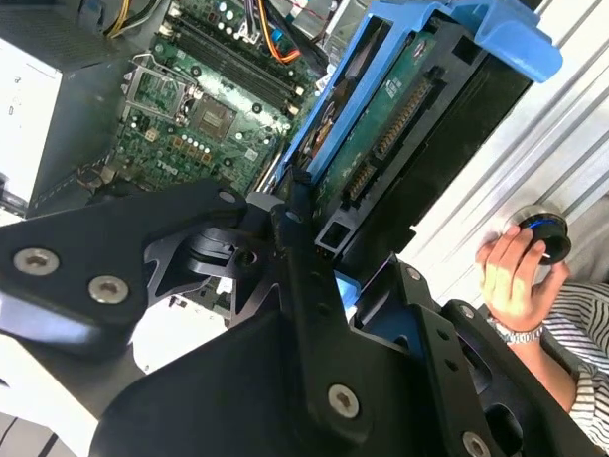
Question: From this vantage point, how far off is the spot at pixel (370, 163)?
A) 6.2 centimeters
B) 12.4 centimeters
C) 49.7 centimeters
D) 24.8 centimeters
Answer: B

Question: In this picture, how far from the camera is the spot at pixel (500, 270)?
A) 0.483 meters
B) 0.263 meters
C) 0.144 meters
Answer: A

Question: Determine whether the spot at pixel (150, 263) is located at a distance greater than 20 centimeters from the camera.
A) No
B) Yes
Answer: A

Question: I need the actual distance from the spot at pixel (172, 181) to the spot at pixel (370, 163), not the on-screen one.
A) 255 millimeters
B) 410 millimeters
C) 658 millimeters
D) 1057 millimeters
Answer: B

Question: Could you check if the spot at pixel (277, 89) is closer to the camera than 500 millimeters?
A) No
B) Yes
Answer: B

